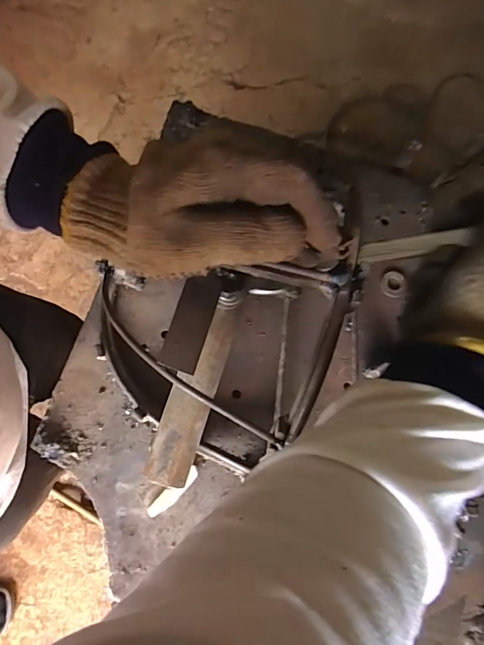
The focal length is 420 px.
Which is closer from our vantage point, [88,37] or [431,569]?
[431,569]

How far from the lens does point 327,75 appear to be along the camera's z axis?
134.7cm

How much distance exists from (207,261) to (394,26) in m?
1.536

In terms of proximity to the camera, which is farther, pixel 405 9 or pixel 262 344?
pixel 405 9

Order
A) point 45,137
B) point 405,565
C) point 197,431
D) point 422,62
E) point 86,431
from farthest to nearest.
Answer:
point 422,62 > point 86,431 > point 197,431 > point 45,137 > point 405,565

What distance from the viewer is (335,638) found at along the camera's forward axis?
152 mm

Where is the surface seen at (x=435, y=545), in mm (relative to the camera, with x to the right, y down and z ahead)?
(86, 100, 187)

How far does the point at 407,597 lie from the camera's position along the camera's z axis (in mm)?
172

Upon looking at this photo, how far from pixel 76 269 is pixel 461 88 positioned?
4.298 feet

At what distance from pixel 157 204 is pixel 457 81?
1.488m

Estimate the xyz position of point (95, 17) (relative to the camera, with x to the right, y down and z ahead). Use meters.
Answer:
(-0.485, -1.009, 1.388)

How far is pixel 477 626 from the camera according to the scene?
347 millimetres

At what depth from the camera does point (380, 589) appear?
166 mm

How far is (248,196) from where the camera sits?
0.221 m

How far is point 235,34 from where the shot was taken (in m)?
1.373

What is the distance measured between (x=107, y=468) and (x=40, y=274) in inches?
40.72

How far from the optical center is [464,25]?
4.257ft

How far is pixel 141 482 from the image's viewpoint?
33.6cm

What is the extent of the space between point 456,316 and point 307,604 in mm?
174

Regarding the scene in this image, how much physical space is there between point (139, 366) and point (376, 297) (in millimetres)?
218

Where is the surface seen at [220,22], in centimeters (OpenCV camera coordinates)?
(-7.1, -99.6, 139.6)

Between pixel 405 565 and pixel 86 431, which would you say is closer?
pixel 405 565

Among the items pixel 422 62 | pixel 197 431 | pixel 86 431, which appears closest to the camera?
pixel 197 431
